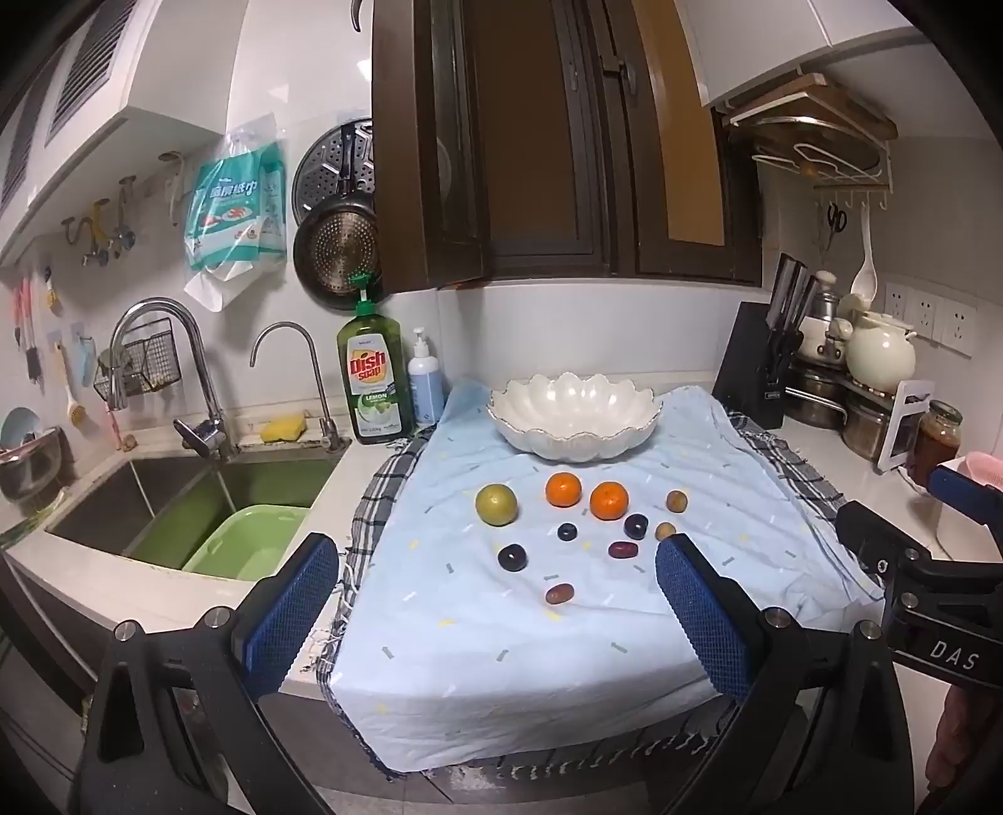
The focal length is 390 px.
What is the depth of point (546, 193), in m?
0.750
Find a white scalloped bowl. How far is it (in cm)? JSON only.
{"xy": [565, 417], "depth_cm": 70.3}
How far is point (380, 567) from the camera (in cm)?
37.7
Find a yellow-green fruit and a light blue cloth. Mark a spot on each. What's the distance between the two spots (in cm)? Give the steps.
Yellow-green fruit: at (496, 502), depth ≈ 42.9 cm
Light blue cloth: at (457, 663), depth ≈ 27.0 cm
Difference in the image plane ≈ 11.2 cm
Depth difference = 42.9 - 27.0 = 15.9 cm
Total distance = sqrt(difference in the image plane^2 + depth difference^2) = sqrt(11.2^2 + 15.9^2) = 19.4 cm
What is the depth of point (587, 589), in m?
0.340
